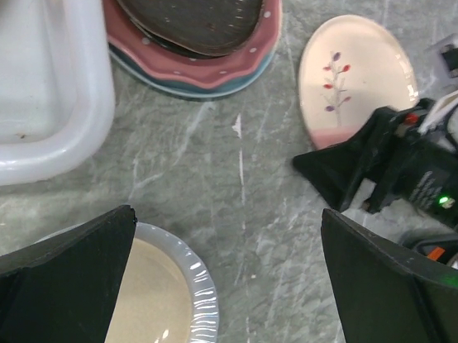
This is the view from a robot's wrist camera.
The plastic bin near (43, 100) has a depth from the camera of 26.1 centimeters.
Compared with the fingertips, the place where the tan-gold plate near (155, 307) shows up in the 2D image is lower.
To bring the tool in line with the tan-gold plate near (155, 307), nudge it left.
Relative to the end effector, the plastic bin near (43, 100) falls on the left.
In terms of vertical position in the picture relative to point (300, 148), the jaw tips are further down.
